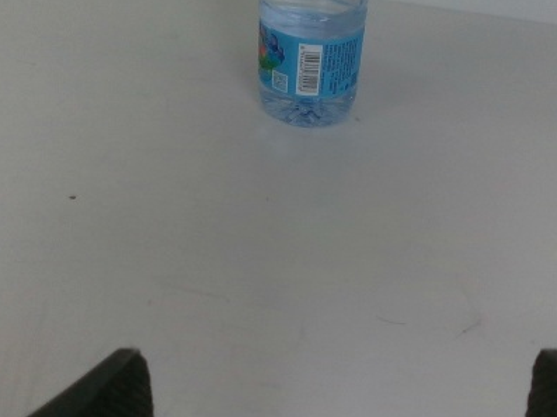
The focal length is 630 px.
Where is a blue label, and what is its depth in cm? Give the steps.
Pixel: (307, 66)
Edges: (259, 58), (358, 65)
Size in the image = sqrt((358 - 259)**2 + (65 - 58)**2) = 99 px
Actual size ~ 6.0 cm
Depth = focal length * actual size / size in the image = 630 * 6.0 / 99 = 38.2 cm
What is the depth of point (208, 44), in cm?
47.6
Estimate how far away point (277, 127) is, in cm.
40.1
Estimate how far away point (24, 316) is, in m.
0.27
